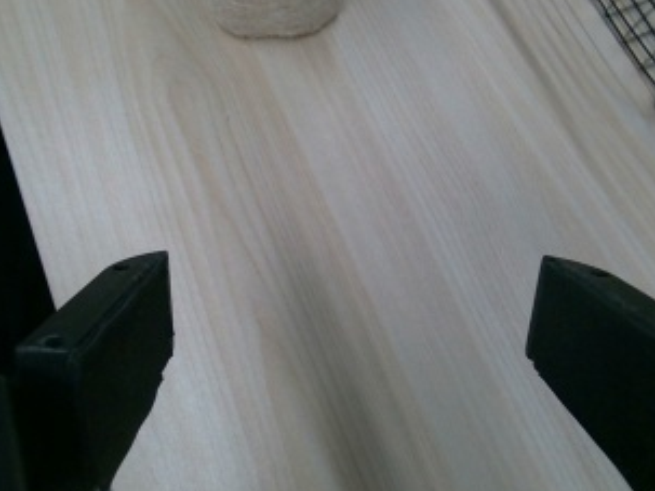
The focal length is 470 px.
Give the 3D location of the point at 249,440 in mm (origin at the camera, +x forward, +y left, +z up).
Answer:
(158, 27, -66)

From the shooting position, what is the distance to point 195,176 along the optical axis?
0.586 ft

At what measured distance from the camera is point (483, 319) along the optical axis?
0.554 feet

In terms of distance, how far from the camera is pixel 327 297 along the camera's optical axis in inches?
6.67

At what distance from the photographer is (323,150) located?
0.182 metres

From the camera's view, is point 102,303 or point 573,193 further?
point 573,193

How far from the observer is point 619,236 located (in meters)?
0.176

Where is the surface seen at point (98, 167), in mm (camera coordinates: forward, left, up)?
(179, 90, 30)

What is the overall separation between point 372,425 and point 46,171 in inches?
6.10

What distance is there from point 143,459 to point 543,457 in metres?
0.134

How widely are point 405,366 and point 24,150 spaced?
0.167 metres

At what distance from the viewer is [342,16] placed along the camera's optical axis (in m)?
0.195

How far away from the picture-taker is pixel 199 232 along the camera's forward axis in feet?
0.570

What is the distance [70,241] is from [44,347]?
0.126 m

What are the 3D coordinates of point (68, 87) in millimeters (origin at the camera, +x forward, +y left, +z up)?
(186, 106, 65)

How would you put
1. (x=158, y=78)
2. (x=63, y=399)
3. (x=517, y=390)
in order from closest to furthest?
(x=63, y=399) → (x=517, y=390) → (x=158, y=78)

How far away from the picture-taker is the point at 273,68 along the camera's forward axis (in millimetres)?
189

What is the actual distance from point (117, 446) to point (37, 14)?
7.87 inches

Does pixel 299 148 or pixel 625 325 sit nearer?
pixel 625 325

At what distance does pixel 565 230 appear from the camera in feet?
0.579

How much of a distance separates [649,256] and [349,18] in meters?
0.147

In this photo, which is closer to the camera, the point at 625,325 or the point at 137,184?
the point at 625,325

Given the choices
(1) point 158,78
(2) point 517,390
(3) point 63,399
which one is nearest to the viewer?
(3) point 63,399
